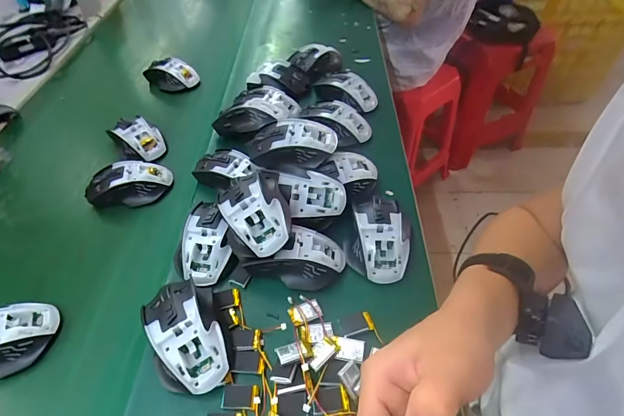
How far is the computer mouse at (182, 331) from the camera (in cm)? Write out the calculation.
Opposite edges: (170, 283), (209, 392)
True span ≈ 11.2 cm
Span in the image = √((209 − 170)² + (392 − 283)²) = 116 px
Focal length ≈ 360 px
Depth = focal length × true span / span in the image = 360 × 11.2 / 116 = 34.8 cm
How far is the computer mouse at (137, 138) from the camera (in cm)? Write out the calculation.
Opposite edges: (120, 118), (157, 160)
True span ≈ 8.9 cm
Span in the image = √((157 − 120)² + (160 − 118)²) = 56 px
Depth = focal length × true span / span in the image = 360 × 8.9 / 56 = 57.2 cm
